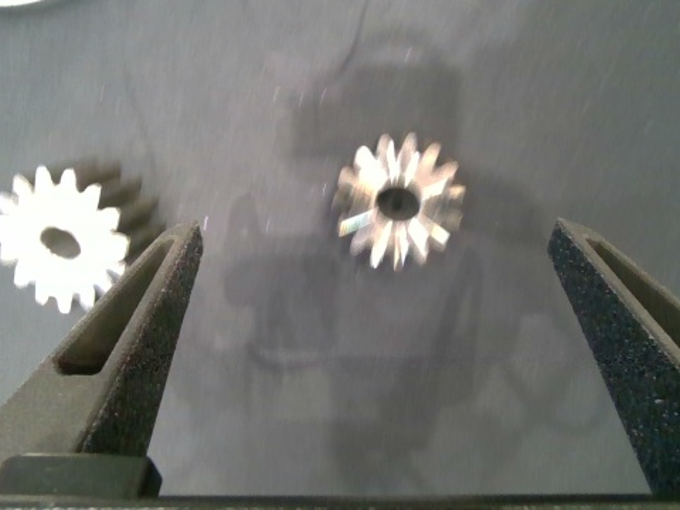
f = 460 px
Input: Depth estimate for the spot at [475, 425], please. In mm, please.
Output: approx. 203 millimetres
Input: How long would a straight line from the spot at [580, 82] to the spot at [475, 425] be? In mm, please.
Output: approx. 143 millimetres
Input: From this vantage point, how far off is the spot at [580, 82]? In mm, please.
Output: approx. 156 millimetres
Input: What is the depth value of the spot at [116, 101]? In mm, please.
Output: approx. 172 millimetres
